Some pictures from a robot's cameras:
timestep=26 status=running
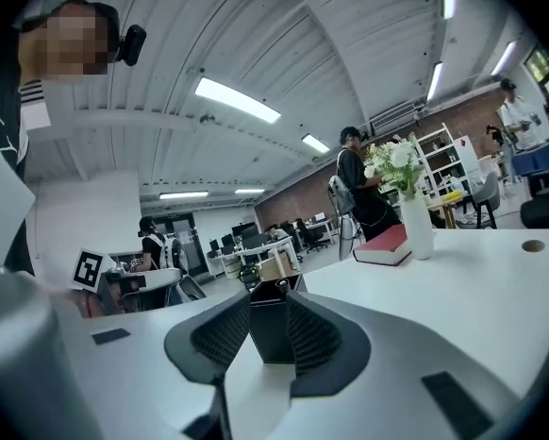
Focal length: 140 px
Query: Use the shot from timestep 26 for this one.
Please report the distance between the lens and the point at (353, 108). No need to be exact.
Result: 2.4 m
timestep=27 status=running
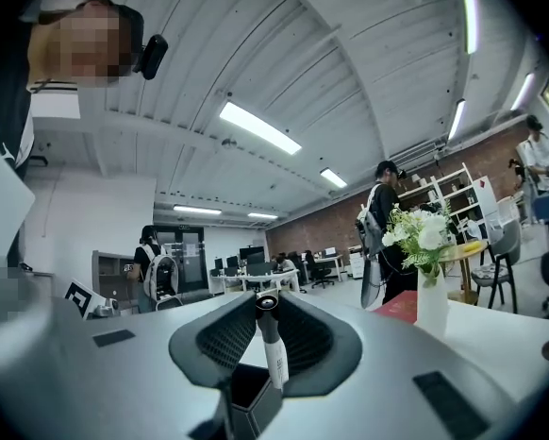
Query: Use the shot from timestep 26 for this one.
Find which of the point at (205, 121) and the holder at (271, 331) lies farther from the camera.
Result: The point at (205, 121)
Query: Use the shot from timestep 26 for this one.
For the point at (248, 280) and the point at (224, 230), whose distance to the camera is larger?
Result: The point at (224, 230)
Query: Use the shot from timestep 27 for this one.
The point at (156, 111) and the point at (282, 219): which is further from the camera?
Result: The point at (282, 219)
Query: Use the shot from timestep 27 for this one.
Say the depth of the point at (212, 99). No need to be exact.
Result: 1.3 m
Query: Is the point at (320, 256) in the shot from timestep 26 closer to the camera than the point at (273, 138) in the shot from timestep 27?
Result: Nope
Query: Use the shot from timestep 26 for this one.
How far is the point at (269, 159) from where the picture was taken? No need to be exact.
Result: 3.7 m
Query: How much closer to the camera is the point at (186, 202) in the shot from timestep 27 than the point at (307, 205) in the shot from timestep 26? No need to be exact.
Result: 1.5 m
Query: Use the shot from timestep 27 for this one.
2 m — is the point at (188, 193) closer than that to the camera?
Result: Nope
